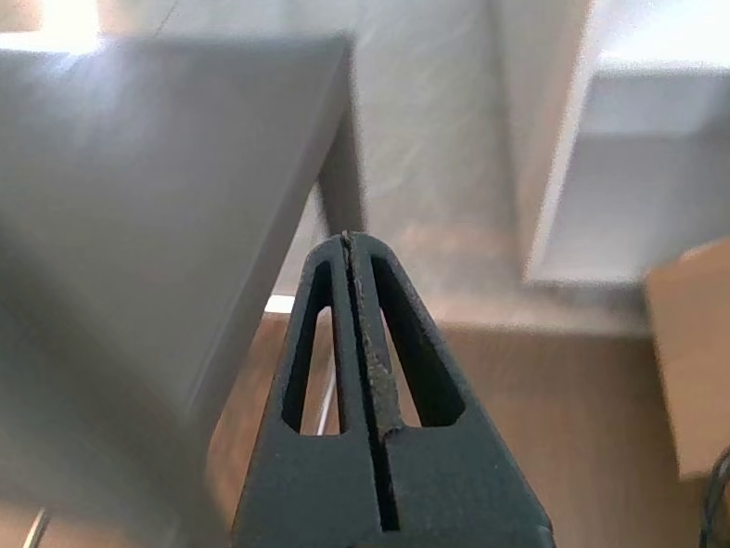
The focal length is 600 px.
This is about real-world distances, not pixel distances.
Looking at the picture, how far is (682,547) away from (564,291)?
409 millimetres

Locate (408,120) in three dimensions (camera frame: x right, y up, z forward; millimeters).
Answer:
(97, 354, 1392)

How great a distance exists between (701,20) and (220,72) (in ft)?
1.846

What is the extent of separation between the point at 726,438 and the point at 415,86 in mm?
1067

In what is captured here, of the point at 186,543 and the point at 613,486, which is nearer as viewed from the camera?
the point at 186,543

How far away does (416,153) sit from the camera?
1313 millimetres

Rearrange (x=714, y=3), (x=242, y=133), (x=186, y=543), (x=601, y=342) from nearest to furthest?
(x=186, y=543), (x=242, y=133), (x=714, y=3), (x=601, y=342)

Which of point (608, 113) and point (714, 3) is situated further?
point (608, 113)

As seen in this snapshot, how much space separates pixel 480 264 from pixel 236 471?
546 mm

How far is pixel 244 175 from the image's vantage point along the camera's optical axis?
0.398 metres

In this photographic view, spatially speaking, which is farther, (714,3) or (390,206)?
(390,206)

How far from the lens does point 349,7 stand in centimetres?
177.8

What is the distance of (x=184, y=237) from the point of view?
366 millimetres

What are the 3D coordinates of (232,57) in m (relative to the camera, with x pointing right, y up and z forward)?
(-0.110, 0.179, 0.482)

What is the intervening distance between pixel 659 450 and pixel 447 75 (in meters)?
0.996

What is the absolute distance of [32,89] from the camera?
1.572 feet

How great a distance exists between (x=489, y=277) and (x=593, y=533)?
43.4 cm

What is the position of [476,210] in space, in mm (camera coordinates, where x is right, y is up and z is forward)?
(211, 123, 1180)

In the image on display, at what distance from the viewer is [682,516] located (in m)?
0.800

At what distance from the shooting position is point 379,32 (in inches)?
65.62

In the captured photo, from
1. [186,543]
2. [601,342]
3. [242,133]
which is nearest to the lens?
[186,543]

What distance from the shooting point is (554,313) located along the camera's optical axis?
1.010m

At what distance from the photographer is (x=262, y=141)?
417 millimetres
